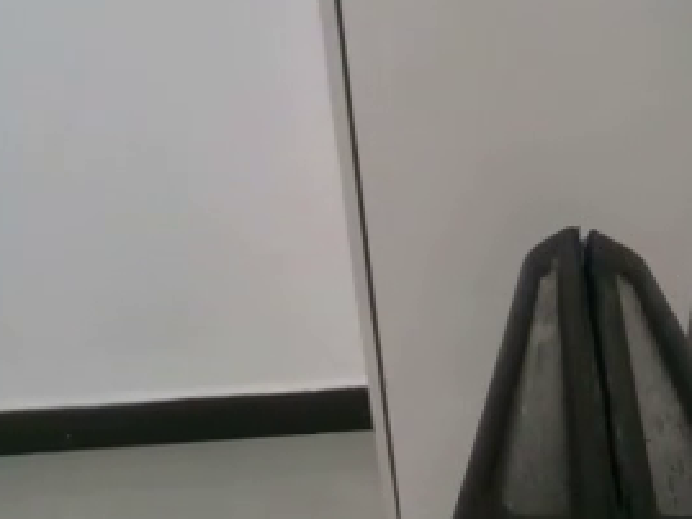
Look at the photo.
**I need to know which of the point at (544, 93) and the point at (461, 348) is farther from the camera. Return JSON.**
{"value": "point at (461, 348)"}

**Tell me the distance from the camera to the point at (448, 214). Measure in inches. Return JSON.**
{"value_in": 22.8}

**How much extra depth does the point at (165, 52) have over the point at (592, 111), in inches? Return JSON.**
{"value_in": 10.8}

**What's the distance from my viewpoint to the point at (315, 366), in inches? Return JSON.**
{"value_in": 40.3}

